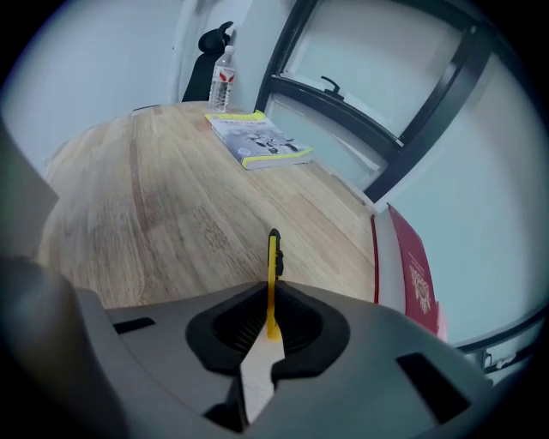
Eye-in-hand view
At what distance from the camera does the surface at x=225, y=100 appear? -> 0.343 metres
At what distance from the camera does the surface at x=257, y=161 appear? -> 0.214 metres
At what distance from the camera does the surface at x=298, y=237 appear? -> 0.165 metres
